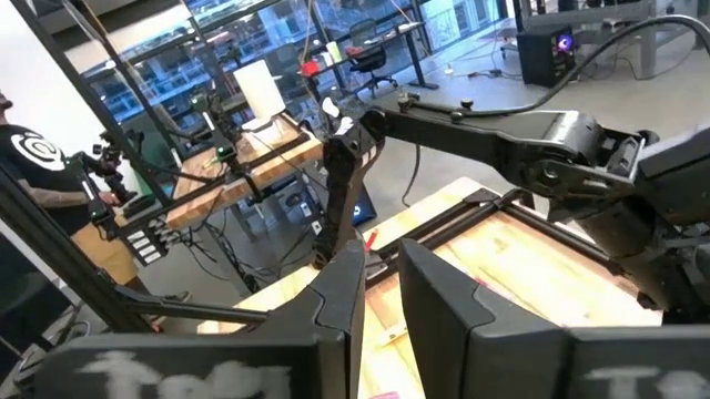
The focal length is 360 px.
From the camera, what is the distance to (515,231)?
72.4 cm

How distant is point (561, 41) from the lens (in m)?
3.175

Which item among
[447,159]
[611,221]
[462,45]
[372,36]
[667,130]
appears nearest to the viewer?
[611,221]

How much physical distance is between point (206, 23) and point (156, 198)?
3387 mm

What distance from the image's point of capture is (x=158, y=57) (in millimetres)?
4206

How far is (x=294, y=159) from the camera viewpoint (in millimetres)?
1649

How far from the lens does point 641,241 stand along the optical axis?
0.958 ft

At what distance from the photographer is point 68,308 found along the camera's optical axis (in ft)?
9.158

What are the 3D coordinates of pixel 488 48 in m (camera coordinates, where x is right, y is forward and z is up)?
(1.882, 4.989, 2.064)

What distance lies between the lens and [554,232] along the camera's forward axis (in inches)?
26.33

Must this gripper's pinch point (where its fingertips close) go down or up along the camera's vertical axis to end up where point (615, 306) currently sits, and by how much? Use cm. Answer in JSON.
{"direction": "down", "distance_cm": 14.1}

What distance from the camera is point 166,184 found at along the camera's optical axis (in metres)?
2.073

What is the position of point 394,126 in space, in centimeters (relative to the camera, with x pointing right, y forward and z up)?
(4.7, 41.7, 8.0)

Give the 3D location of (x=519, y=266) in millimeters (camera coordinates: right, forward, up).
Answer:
(299, 645, -126)

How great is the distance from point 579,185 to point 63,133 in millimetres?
4418

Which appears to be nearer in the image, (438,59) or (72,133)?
(72,133)

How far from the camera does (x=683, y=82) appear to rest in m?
2.564

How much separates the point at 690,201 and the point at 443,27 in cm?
546.9

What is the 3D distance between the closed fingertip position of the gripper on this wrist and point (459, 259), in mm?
647

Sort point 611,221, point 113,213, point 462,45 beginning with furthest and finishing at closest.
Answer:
point 462,45
point 113,213
point 611,221

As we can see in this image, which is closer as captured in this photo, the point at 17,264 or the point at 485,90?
the point at 17,264

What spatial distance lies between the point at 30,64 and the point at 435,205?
4.055 metres

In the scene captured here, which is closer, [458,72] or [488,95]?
[488,95]

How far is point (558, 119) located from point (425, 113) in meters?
0.131

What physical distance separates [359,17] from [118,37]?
116.04 inches

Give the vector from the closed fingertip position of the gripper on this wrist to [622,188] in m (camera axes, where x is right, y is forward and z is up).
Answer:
(0.198, 0.167, 0.024)

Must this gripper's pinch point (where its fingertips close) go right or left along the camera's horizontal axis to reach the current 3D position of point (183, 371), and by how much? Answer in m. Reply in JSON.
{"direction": "left", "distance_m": 0.027}
